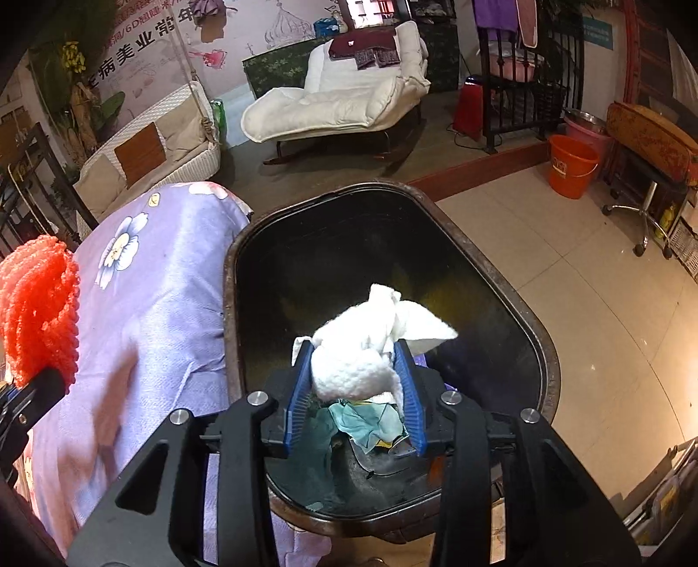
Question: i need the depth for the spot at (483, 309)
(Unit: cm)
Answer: 19.5 cm.

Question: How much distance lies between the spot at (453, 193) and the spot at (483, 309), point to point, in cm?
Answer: 112.5 cm.

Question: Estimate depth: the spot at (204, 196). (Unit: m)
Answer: 0.305 m.

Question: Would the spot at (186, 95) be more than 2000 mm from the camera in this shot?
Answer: No.

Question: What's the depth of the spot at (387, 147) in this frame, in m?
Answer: 0.981 m.

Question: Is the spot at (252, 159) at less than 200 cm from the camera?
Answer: Yes.

